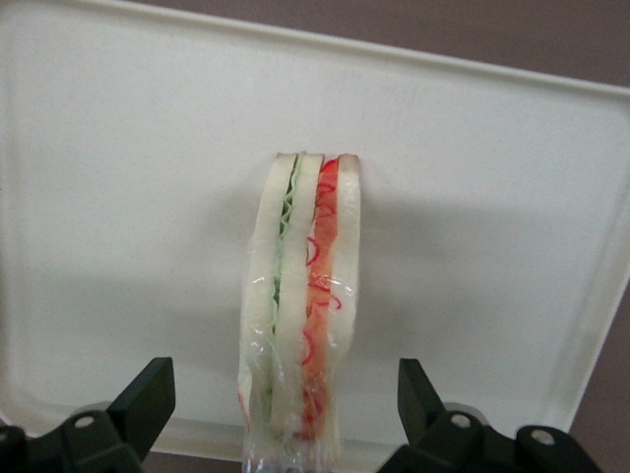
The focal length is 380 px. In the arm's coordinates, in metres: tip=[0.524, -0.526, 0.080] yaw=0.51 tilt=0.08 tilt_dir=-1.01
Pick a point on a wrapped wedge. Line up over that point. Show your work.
Wrapped wedge: pixel (300, 325)
Spot straight below the gripper: (289, 363)
Offset right in the image ≈ 0.006 m
Offset up in the image ≈ 0.022 m
Image right, in the arm's axes = (cos(yaw), sin(yaw)) = (cos(0.51), sin(0.51)) = (0.873, 0.488)
Image up, in the arm's axes = (-sin(yaw), cos(yaw)) = (-0.488, 0.873)
Move = offset right × image right + offset up × image up = 0.006 × (0.873, 0.488) + 0.022 × (-0.488, 0.873) = (-0.005, 0.022) m
Target = tip + move = (0.524, -0.526) + (-0.005, 0.022) = (0.519, -0.504) m
Distance to move = √((-0.005)² + 0.022²) = 0.023 m
Lined up before the move (within 0.02 m)? 0.023 ≥ 0.02, so no
